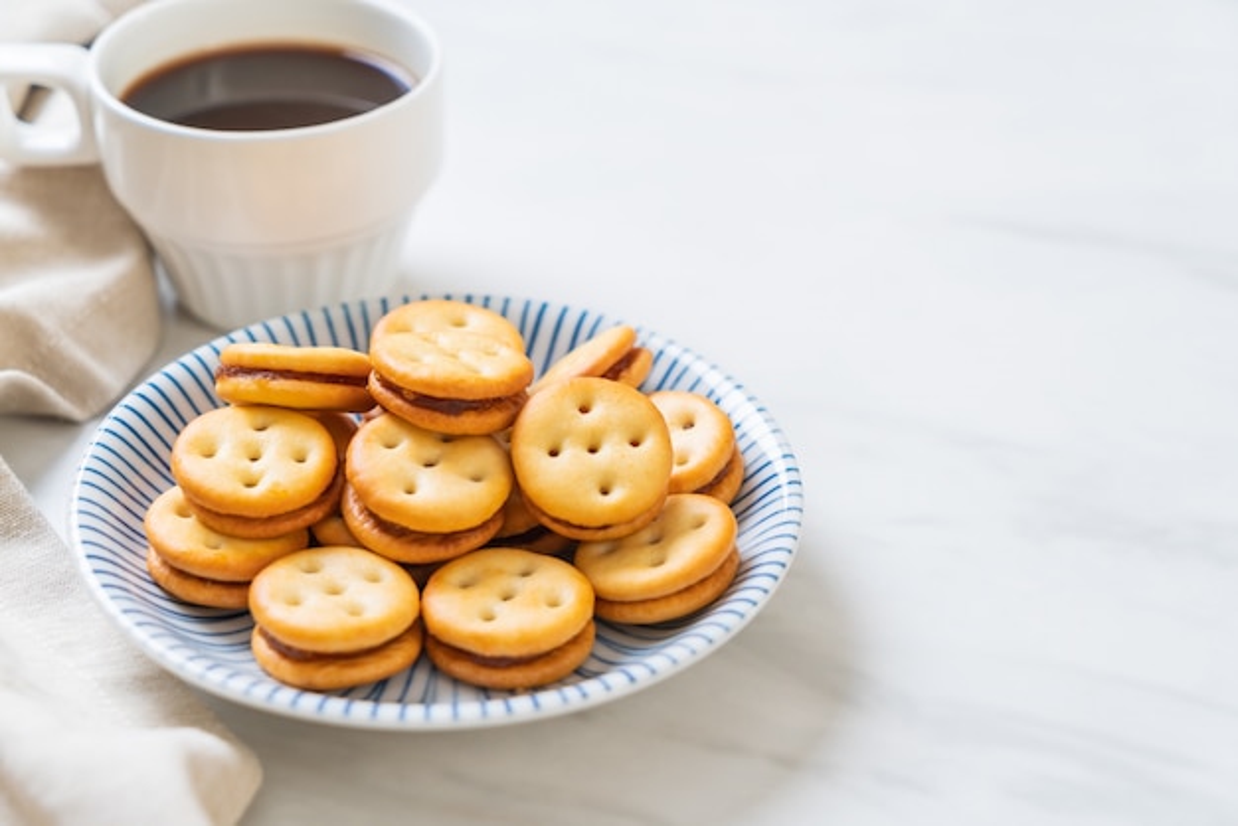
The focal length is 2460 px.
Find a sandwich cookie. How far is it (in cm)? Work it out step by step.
Position in the image: (507, 619)
Edges: (422, 615), (592, 621)
Size in the image = sqrt((592 - 422)**2 + (621 - 615)**2) = 170 px
Physical size ~ 3.7 cm
Distance = focal length * physical size / size in the image = 2460 * 3.7 / 170 = 53.5 cm
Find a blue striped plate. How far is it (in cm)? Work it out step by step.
Position in the image: (422, 686)
Edges: (72, 532), (795, 538)
Size in the image = sqrt((795 - 72)**2 + (538 - 532)**2) = 723 px
Physical size ~ 16.3 cm
Distance = focal length * physical size / size in the image = 2460 * 16.3 / 723 = 55.5 cm
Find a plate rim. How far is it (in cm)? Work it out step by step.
Position in the image: (443, 712)
Edges: (82, 570), (799, 534)
Size in the image = sqrt((799 - 82)**2 + (570 - 534)**2) = 718 px
Physical size ~ 15.1 cm
Distance = focal length * physical size / size in the image = 2460 * 15.1 / 718 = 51.7 cm
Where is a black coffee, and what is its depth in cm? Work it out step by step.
Position in the image: (267, 87)
Edges: (121, 95), (414, 80)
Size in the image = sqrt((414 - 121)**2 + (95 - 80)**2) = 293 px
Physical size ~ 8.0 cm
Distance = focal length * physical size / size in the image = 2460 * 8.0 / 293 = 67.2 cm
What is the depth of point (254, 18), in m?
0.691
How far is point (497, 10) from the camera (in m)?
0.863
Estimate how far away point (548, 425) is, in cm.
56.5
